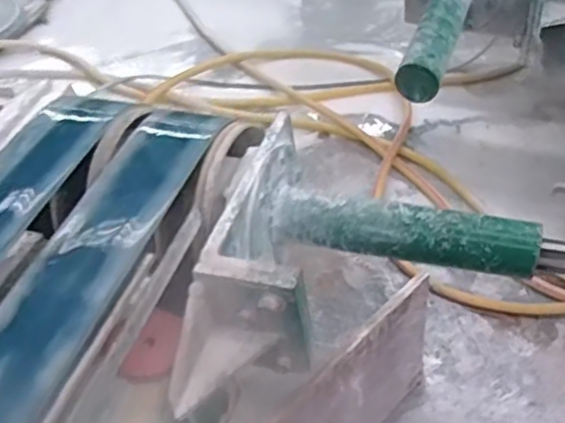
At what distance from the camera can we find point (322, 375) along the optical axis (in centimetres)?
108.2

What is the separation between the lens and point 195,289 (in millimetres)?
853

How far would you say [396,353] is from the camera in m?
1.27

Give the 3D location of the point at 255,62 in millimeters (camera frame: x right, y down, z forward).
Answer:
(-86, -565, 2505)

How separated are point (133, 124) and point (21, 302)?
0.35 m

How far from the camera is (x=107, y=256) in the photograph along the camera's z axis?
0.81 metres

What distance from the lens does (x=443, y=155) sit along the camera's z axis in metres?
2.07

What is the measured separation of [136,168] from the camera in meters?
0.91

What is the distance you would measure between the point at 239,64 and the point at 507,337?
1537 mm

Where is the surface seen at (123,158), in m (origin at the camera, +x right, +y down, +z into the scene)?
(-0.214, -0.074, 0.963)

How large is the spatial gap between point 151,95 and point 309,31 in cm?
76.4

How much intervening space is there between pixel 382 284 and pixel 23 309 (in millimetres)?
1076

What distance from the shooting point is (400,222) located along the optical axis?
0.94 metres

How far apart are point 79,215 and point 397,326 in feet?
2.01

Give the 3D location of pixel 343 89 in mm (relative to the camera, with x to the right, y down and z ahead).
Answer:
(225, -426, 2241)

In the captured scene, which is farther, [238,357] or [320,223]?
[320,223]

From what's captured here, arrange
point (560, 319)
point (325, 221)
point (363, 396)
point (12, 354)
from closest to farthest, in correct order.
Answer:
1. point (12, 354)
2. point (325, 221)
3. point (363, 396)
4. point (560, 319)

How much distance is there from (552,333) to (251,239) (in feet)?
2.98

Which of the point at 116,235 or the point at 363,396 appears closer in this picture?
the point at 116,235

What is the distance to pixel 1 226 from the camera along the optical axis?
0.88 m

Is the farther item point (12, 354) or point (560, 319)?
point (560, 319)

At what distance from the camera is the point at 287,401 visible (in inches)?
41.17

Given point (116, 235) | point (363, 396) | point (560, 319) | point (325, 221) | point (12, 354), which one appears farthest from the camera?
point (560, 319)
